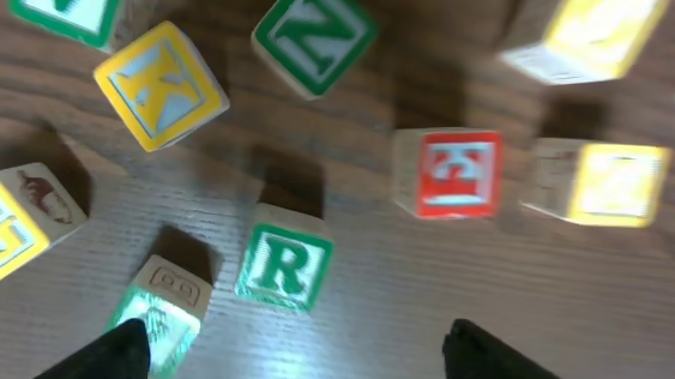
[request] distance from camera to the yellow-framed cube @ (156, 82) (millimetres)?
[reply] 122 mm
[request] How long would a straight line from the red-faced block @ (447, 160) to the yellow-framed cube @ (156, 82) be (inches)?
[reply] 3.9 in
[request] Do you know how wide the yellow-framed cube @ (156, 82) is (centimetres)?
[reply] 3.2 cm
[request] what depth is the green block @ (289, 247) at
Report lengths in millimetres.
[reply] 137 mm
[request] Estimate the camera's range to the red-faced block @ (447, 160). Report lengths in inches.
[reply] 5.3 in
